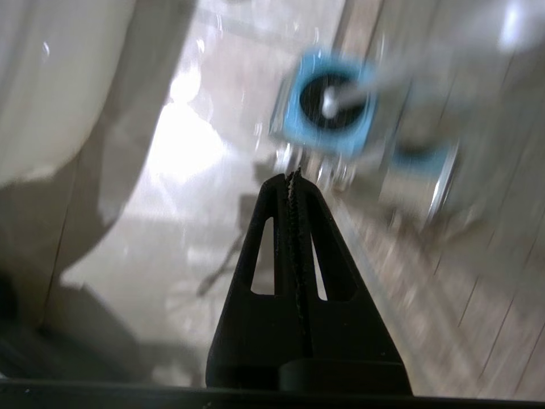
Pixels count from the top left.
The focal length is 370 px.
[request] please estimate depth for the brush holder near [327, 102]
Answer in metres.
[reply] Roughly 0.427 metres from the viewpoint.
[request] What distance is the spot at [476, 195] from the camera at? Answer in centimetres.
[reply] 63.3 centimetres or so.
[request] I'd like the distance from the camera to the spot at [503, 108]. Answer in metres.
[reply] About 0.614 metres from the camera.
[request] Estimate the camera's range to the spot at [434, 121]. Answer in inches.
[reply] It's 23.5 inches away.
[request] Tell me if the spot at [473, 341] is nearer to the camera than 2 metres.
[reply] yes
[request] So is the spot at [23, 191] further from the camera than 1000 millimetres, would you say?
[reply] no
